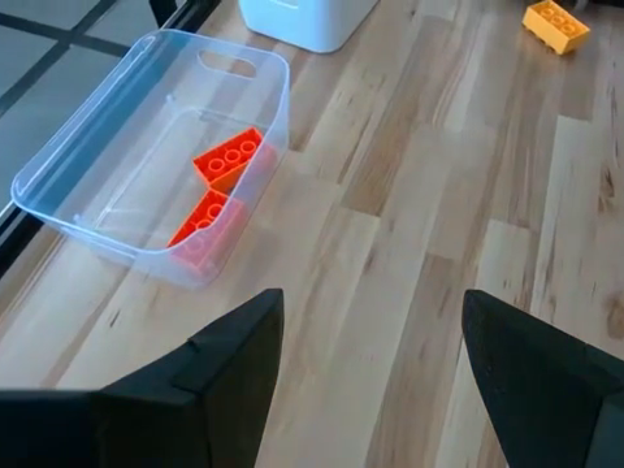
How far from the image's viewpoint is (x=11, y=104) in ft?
5.489

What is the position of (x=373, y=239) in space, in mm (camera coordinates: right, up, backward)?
(51, -5, -343)

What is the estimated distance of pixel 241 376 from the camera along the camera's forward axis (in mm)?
73

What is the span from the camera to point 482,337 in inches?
3.60

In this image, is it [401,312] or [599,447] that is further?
[401,312]

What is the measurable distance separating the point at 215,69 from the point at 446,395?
35.5 cm

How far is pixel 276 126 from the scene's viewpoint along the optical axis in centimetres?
35.0

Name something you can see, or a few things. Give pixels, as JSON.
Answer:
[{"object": "clear tray", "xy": [133, 170]}]

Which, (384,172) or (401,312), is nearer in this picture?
(401,312)

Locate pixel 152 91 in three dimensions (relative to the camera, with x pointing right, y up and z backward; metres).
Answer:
(-0.148, 0.133, -0.406)

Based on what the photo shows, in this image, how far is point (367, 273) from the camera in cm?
32.8

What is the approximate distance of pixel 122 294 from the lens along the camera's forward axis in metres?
0.335

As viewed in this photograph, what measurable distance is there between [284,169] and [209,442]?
33.6 cm

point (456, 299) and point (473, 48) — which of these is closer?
point (456, 299)

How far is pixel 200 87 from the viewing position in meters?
0.435

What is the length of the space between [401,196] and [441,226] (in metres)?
0.044

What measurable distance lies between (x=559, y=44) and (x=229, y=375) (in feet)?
1.666

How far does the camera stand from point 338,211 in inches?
14.11
